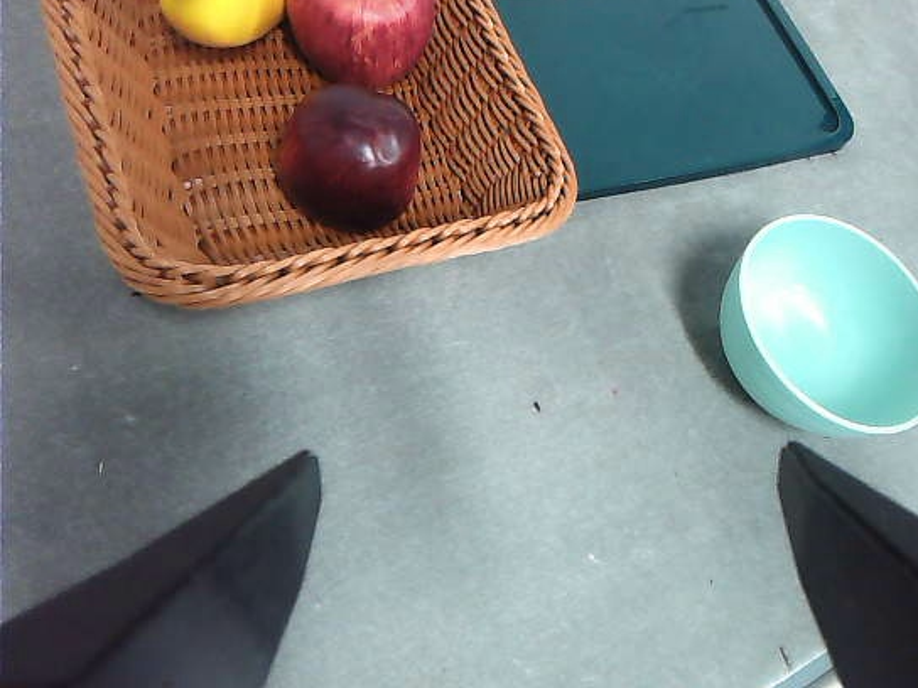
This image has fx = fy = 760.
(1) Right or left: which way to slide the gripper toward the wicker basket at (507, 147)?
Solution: left
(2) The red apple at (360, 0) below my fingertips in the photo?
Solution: no
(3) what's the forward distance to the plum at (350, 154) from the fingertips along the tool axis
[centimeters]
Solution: 21.5 centimeters
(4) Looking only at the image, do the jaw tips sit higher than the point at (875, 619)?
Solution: yes
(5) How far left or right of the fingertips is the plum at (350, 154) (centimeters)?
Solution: left by 8.6 centimeters
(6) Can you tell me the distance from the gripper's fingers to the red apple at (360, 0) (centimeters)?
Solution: 29.0 centimeters
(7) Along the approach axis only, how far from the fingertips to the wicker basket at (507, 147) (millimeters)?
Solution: 273 millimeters
